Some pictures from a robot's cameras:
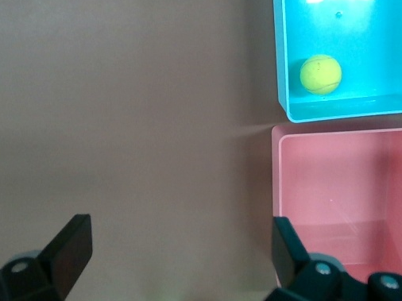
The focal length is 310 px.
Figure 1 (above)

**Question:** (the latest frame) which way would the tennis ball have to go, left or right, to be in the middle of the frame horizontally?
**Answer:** left

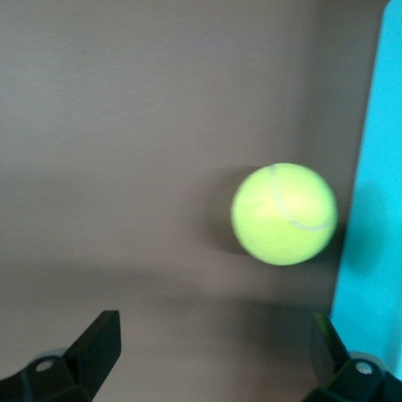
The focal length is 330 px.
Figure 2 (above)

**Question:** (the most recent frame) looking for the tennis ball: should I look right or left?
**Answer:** right

